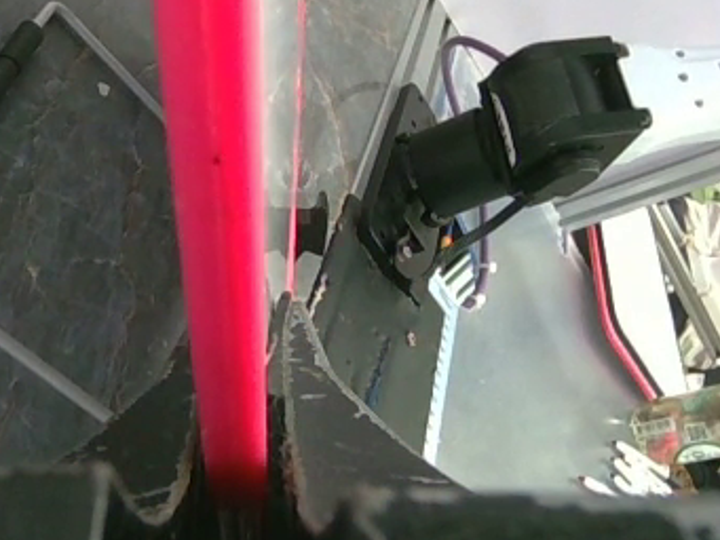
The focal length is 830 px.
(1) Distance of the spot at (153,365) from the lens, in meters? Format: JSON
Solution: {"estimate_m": 0.31}
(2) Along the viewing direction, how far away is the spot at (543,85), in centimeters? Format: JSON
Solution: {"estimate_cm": 49}
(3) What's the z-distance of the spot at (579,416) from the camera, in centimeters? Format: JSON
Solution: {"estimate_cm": 76}
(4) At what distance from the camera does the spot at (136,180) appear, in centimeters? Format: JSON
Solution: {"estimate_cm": 33}
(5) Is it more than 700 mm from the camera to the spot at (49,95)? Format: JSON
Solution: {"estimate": false}
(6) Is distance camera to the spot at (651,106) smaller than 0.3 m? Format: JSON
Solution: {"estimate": false}
